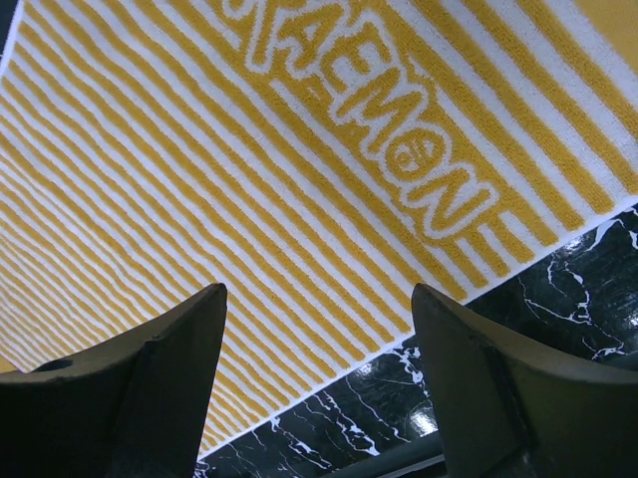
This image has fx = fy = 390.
Check: the spot at pixel (351, 32) nearer than 10cm to camera? Reply YES or NO. -> NO
Estimate the camera's range to the spot at pixel (308, 409). Answer in a sentence. -> The camera depth at the spot at pixel (308, 409) is 35.3cm.
Tell me the distance from the viewpoint to the spot at pixel (20, 110). Answer in a sentence. -> The distance from the camera to the spot at pixel (20, 110) is 29.7cm.
Next: depth of the spot at pixel (181, 265) minus depth of the spot at pixel (588, 228). Answer in a sentence. -> The distance from the camera to the spot at pixel (181, 265) minus the distance to the spot at pixel (588, 228) comes out to 9.8cm.
how far away is the spot at pixel (352, 96) from the camera in this shot
Answer in a sentence. -> The camera is separated from the spot at pixel (352, 96) by 22.1cm.
